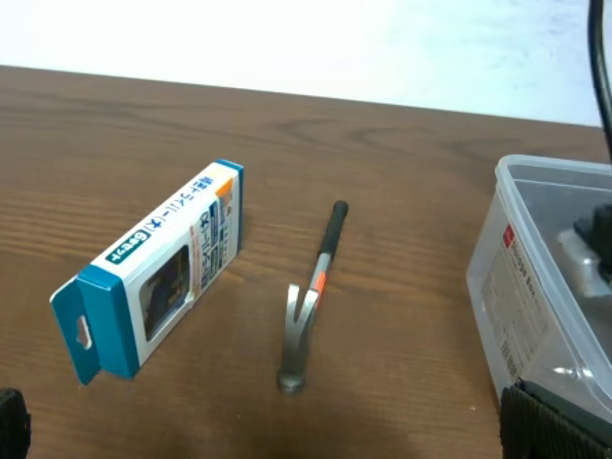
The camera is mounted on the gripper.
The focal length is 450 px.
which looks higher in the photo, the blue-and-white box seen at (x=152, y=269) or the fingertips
The blue-and-white box seen at (x=152, y=269)

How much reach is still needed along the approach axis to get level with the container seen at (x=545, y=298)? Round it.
Around 11 centimetres

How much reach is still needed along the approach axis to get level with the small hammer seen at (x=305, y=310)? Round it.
Around 13 centimetres

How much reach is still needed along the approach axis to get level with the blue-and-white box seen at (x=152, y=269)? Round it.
Around 14 centimetres

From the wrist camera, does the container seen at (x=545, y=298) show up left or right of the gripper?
Right

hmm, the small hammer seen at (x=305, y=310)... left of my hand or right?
Right

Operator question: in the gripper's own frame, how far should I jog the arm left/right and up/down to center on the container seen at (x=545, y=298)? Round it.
12 centimetres right, 4 centimetres down

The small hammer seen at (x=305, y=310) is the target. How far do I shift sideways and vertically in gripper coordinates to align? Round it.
1 centimetre right, 6 centimetres down

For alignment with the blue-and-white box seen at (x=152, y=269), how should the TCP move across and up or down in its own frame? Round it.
7 centimetres left, 4 centimetres down

